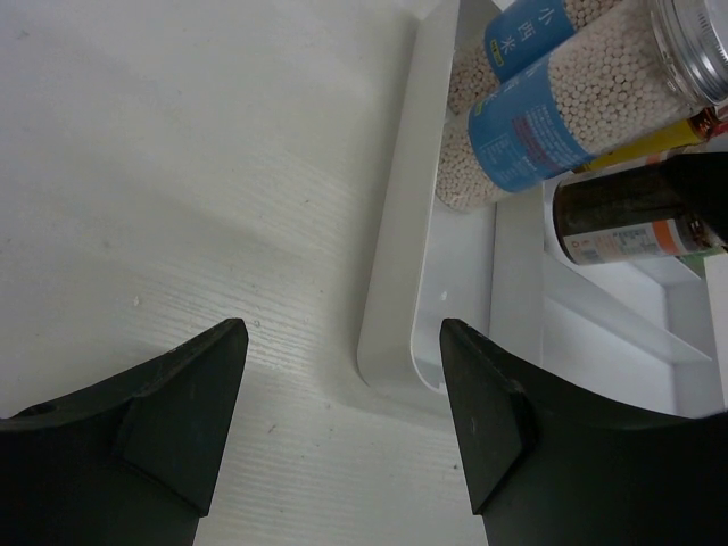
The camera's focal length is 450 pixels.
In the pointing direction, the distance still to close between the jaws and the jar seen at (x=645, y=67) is 9.7 cm.
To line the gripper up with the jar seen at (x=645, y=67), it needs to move 12.3 cm to the right.
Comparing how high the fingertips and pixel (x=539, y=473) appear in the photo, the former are higher.
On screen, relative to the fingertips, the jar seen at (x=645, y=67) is higher.
